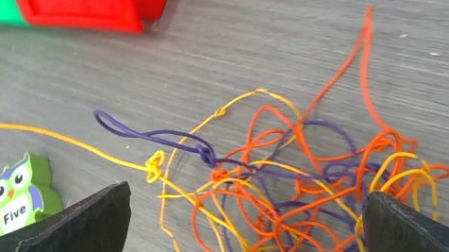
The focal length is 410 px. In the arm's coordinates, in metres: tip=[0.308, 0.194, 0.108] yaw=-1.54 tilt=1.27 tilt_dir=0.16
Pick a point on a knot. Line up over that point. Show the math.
Knot: pixel (155, 162)
Where the gripper would land: (307, 234)
Error right in the image ≈ -0.105 m
Error up in the image ≈ 0.054 m
Image right, in the arm's axes = (cos(yaw), sin(yaw)) = (cos(-1.54), sin(-1.54)) = (0.031, -1.000)
Image up, in the arm's axes = (-sin(yaw), cos(yaw)) = (1.000, 0.031)
Move = error right × image right + error up × image up = -0.105 × (0.031, -1.000) + 0.054 × (1.000, 0.031) = (0.051, 0.107) m
Target = tip + move = (0.308, 0.194) + (0.051, 0.107) = (0.359, 0.301) m
Length of the move = √(0.051² + 0.107²) = 0.119 m
Lined up before moving (within 0.02 m)? 0.119 ≥ 0.02, so no
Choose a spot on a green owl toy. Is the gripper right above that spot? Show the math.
Green owl toy: pixel (24, 201)
Where the gripper would land: (307, 234)
Error right in the image ≈ -0.203 m
Error up in the image ≈ 0.030 m
Image right, in the arm's axes = (cos(yaw), sin(yaw)) = (cos(-1.54), sin(-1.54)) = (0.031, -1.000)
Image up, in the arm's axes = (-sin(yaw), cos(yaw)) = (1.000, 0.031)
Move = error right × image right + error up × image up = -0.203 × (0.031, -1.000) + 0.030 × (1.000, 0.031) = (0.024, 0.204) m
Target = tip + move = (0.308, 0.194) + (0.024, 0.204) = (0.332, 0.398) m
Length of the move = √(0.024² + 0.204²) = 0.205 m
Lined up (within 0.02 m)? 0.205 ≥ 0.02, so no
